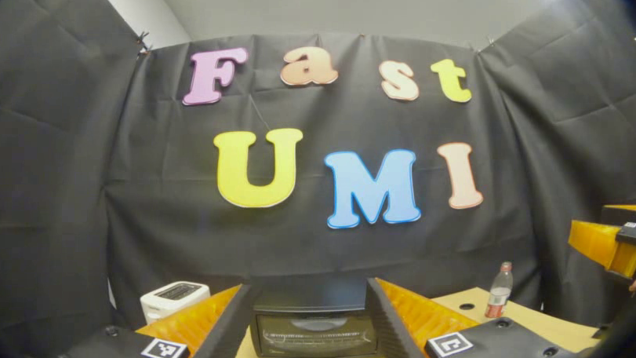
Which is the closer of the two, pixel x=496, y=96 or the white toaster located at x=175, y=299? The white toaster located at x=175, y=299 is the nearer one.
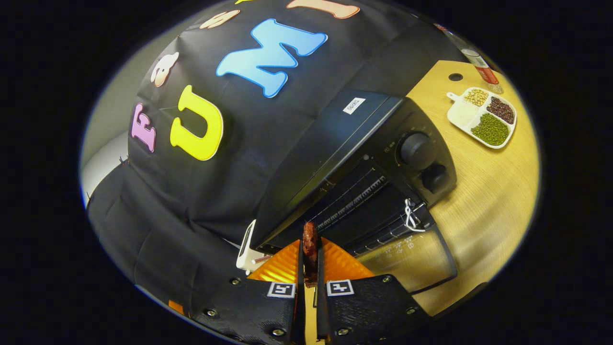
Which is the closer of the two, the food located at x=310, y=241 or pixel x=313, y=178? The food located at x=310, y=241 is the nearer one.
